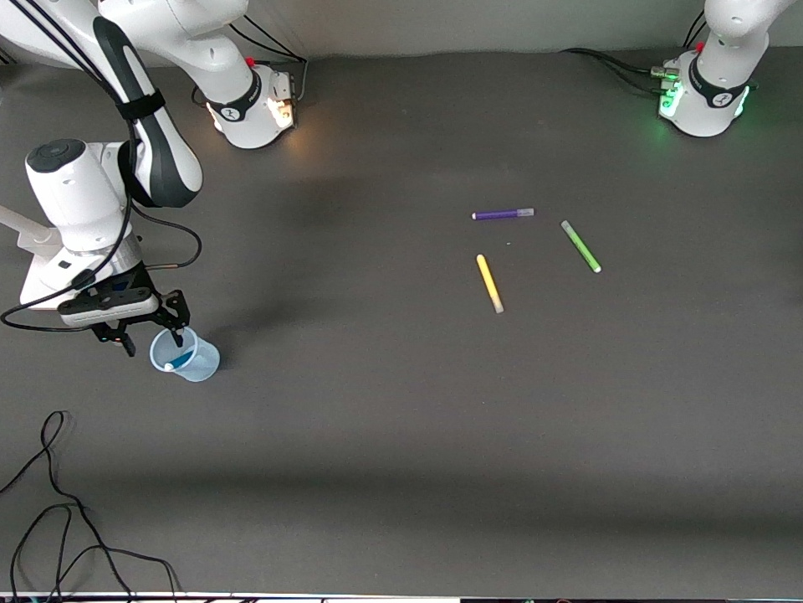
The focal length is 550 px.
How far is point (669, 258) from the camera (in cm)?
112.6
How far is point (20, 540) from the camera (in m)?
0.989
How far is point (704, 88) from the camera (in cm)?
111.6
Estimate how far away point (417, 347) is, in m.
1.085
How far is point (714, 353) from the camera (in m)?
1.053
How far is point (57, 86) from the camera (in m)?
1.364
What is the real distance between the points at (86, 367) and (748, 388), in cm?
129.7
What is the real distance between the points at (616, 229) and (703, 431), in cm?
43.5
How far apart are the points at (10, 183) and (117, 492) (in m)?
0.798
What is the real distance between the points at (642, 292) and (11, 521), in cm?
127.0
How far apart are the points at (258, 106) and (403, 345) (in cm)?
61.4
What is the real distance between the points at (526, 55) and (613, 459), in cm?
95.0
